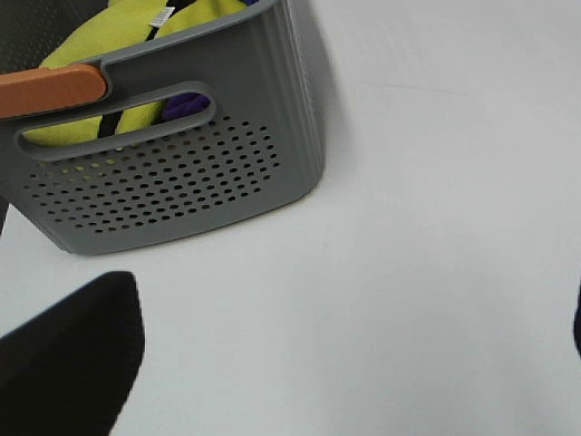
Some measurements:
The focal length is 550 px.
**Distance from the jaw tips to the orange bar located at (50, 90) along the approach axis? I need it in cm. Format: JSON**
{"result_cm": 18.4}

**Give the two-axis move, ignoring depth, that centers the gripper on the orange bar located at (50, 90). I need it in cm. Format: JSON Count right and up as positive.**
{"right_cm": -15.6, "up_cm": 0.3}

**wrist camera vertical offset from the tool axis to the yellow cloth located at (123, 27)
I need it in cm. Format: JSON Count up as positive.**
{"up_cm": 1.1}

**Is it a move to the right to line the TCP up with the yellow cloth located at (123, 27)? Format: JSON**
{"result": false}

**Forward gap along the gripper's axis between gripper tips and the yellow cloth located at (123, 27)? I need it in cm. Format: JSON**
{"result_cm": 37.3}

